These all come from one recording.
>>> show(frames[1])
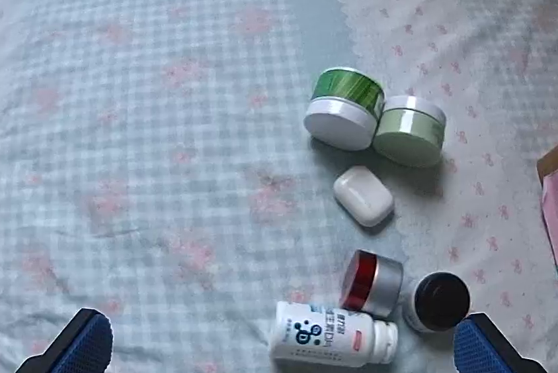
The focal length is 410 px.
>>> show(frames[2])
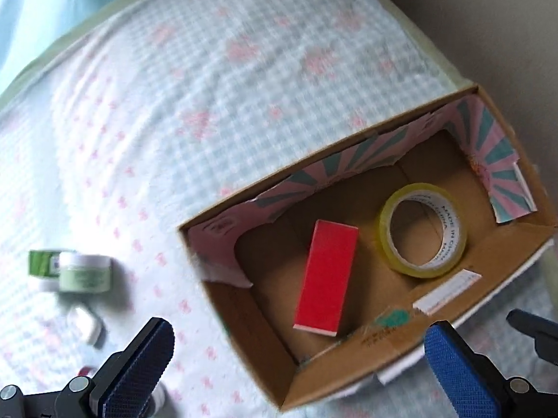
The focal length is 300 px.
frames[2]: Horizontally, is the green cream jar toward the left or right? left
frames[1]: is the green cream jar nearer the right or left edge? right
